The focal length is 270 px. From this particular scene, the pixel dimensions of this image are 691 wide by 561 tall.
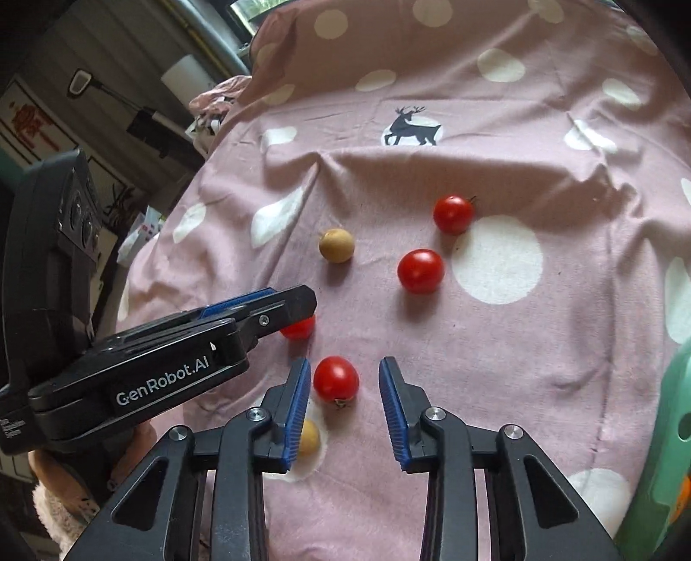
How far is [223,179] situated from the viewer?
0.33 m

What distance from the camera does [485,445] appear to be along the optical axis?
6.6 cm

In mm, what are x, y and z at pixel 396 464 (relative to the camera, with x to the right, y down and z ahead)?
(30, 98, 131)

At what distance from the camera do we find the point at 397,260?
18.9 cm

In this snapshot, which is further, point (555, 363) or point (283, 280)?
point (283, 280)

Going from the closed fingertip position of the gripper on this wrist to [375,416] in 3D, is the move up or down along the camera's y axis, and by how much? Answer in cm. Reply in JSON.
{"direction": "down", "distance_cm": 3.6}

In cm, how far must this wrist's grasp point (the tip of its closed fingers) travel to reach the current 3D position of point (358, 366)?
4.0

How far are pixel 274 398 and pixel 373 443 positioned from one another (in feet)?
0.28

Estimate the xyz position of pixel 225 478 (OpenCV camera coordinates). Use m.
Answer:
(-0.029, 0.045, 0.049)

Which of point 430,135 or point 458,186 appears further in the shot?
point 430,135

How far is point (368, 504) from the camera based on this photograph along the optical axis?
0.410ft

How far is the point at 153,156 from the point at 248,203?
1811 millimetres

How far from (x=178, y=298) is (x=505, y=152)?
372 millimetres

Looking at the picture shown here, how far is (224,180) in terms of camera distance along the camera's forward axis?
328 millimetres

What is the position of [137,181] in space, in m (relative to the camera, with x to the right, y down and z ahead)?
(-1.633, -0.907, 1.480)

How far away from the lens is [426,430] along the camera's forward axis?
7.4 centimetres

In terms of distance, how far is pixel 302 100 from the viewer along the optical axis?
0.36m

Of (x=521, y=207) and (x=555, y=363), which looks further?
(x=521, y=207)

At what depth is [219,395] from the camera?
166mm

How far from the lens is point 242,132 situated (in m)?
0.39

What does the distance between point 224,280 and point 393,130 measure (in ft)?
0.78

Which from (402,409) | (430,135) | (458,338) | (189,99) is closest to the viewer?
(402,409)

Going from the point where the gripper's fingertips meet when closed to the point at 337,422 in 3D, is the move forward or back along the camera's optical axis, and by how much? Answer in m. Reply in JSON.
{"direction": "forward", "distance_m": 0.027}

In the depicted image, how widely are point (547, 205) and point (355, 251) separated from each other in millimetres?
155

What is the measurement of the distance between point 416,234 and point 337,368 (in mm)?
114

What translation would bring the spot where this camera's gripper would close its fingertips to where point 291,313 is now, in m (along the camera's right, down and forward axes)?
(-0.028, -0.028, 0.005)

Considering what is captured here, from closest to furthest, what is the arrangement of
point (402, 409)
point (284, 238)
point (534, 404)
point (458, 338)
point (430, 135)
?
point (402, 409) → point (534, 404) → point (458, 338) → point (284, 238) → point (430, 135)
